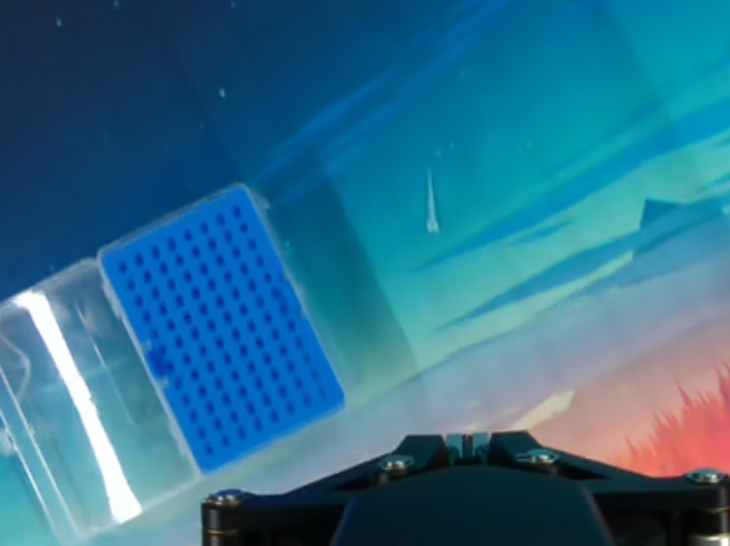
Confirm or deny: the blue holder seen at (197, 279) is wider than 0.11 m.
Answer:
no
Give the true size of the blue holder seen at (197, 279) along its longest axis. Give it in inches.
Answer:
4.9 in
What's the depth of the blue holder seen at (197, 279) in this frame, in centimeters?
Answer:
41.3 cm
